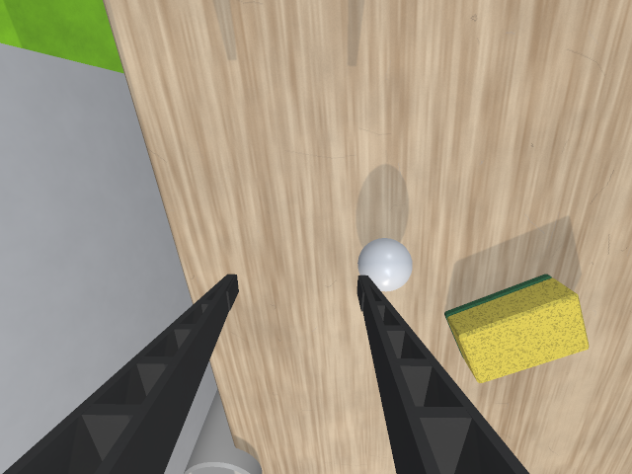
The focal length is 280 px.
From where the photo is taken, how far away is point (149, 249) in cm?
73.6

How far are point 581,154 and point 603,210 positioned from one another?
51mm

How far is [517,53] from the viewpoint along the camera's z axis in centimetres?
17.9

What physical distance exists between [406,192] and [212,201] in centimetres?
14.8

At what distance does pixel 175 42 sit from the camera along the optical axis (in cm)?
18.1

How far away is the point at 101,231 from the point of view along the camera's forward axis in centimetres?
58.5

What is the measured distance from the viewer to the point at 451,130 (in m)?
0.196

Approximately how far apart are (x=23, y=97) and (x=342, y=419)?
2.174ft

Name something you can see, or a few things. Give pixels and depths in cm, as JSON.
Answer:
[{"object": "sponge", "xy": [518, 328], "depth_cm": 21.7}, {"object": "ball", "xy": [385, 264], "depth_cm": 19.4}]

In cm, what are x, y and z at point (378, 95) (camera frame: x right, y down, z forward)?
(4.2, -9.4, 18.9)

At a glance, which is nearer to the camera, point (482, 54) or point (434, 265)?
point (482, 54)

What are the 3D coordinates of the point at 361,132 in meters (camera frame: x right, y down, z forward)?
(0.032, -0.073, 0.198)

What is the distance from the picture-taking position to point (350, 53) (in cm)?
18.1

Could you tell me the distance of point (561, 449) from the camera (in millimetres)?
316

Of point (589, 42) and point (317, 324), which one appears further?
point (317, 324)

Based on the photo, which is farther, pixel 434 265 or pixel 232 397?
pixel 232 397

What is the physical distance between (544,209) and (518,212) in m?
0.019

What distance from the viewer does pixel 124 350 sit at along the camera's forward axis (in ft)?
2.055
